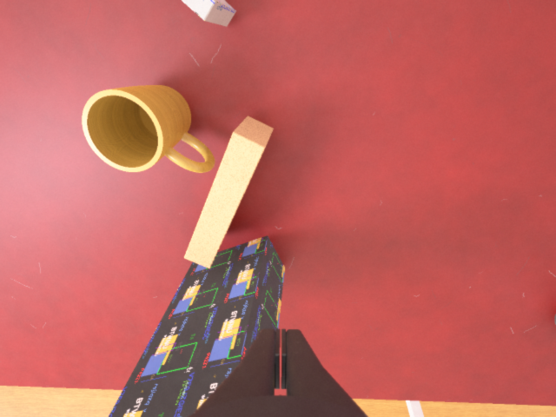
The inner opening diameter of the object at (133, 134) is 62 millimetres.
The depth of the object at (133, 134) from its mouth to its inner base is 81 millimetres.
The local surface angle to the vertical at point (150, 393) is 0 degrees.
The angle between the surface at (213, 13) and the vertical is 1 degree.
